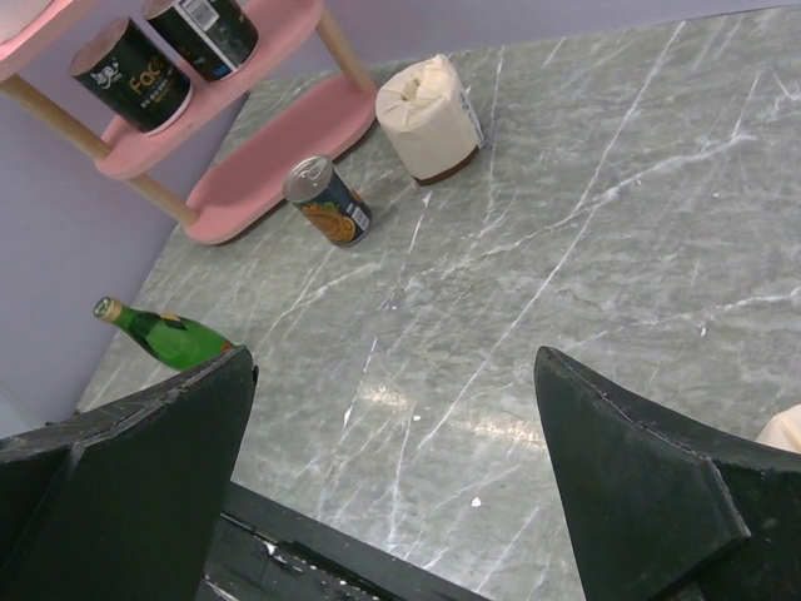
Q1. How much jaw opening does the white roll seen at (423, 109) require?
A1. ~10.6 cm.

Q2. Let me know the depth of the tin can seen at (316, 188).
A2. ~60.3 cm.

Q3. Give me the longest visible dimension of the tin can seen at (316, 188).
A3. ~12.4 cm.

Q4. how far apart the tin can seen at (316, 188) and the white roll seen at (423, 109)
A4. ~16.0 cm.

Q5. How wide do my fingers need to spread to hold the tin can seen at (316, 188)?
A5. ~6.4 cm.

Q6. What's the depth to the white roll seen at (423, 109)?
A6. ~57.5 cm.

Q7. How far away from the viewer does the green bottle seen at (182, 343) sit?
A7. ~60.3 cm.

